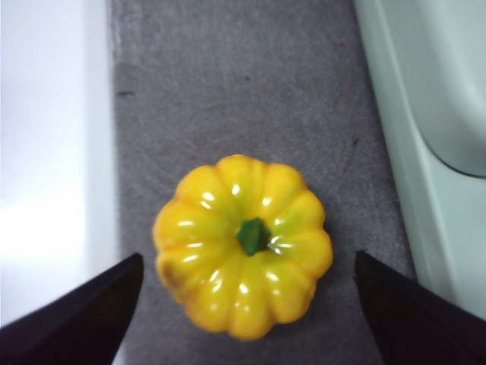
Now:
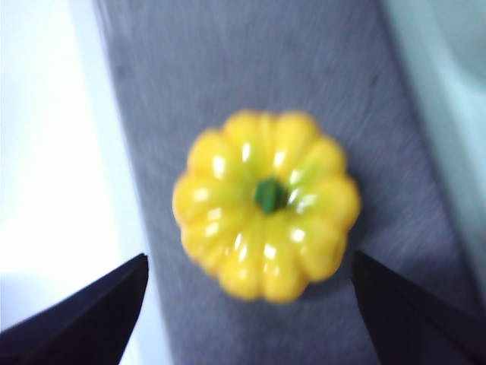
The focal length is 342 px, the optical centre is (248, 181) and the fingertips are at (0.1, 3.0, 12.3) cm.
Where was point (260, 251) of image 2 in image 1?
[233, 287]
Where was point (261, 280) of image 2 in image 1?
[230, 316]
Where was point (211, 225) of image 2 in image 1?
[190, 254]
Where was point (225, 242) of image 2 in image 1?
[200, 273]
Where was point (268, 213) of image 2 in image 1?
[248, 252]
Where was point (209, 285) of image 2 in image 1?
[175, 310]
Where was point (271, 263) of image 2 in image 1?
[243, 301]
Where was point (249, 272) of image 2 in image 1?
[220, 306]
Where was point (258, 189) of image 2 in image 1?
[242, 228]
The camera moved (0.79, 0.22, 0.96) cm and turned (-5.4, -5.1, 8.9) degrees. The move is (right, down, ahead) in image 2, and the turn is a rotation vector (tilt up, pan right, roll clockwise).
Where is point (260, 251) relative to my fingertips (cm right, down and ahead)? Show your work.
Match in image 1: (233, 287)
Lens distortion: small
Corrected for the turn = (233, 287) rotated by (5.4, 5.1, -8.9) degrees = (277, 252)
Parallax in x = 277 - 260 = 17 px
Pixels from centre = 277 - 248 = 29 px
Depth = (focal length * move right - pixels from centre * move ahead) / parallax = (342 * 0.79 - 29 * 0.96) / 17 = (270.18 - 27.84) / 17 = 242.34 / 17 = 14.3 cm
Right of the camera = (x - centre x) * depth / focal length = (260 - 248) * 14.3 / 342 = 0.5 cm
Down from the camera = (y - centre y) * depth / focal length = (251 - 181) * 14.3 / 342 = 2.9 cm
Offset = (right, down, depth) - fingertips = (0.5, 2.9, 14.3) - (0.1, 3.0, 12.3) = (0.4, -0.1, 2.0) cm
Between the fingers? no
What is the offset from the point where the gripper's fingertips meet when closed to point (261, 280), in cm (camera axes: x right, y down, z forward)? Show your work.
Match in image 1: (230, 316)
Lens distortion: small
Corrected for the turn = (230, 316) rotated by (5.4, 5.1, -8.9) degrees = (278, 279)
Parallax in x = 278 - 261 = 17 px
Pixels from centre = 278 - 248 = 30 px
Depth = (focal length * move right - pixels from centre * move ahead) / parallax = (342 * 0.79 - 30 * 0.96) / 17 = (270.18 - 28.8) / 17 = 241.38 / 17 = 14.2 cm
Right of the camera = (x - centre x) * depth / focal length = (261 - 248) * 14.2 / 342 = 0.5 cm
Down from the camera = (y - centre y) * depth / focal length = (280 - 181) * 14.2 / 342 = 4.1 cm
Offset = (right, down, depth) - fingertips = (0.5, 4.1, 14.2) - (0.1, 3.0, 12.3) = (0.4, 1.1, 1.9) cm
Between the fingers? maybe
